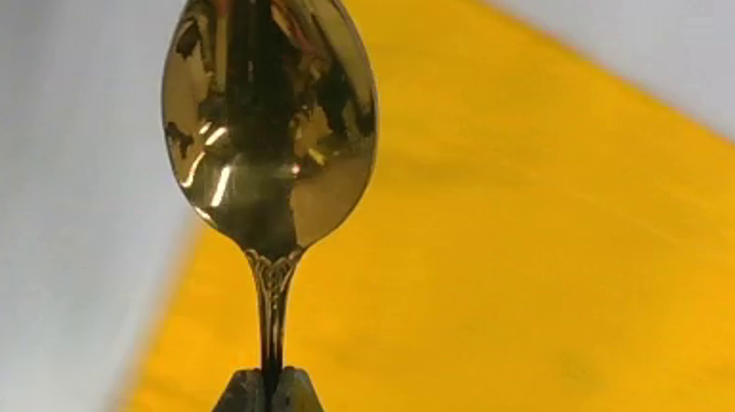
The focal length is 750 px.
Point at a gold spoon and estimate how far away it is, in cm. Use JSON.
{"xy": [266, 75], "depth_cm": 11.6}
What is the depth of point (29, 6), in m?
0.220
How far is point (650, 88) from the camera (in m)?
0.278
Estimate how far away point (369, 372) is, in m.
0.284
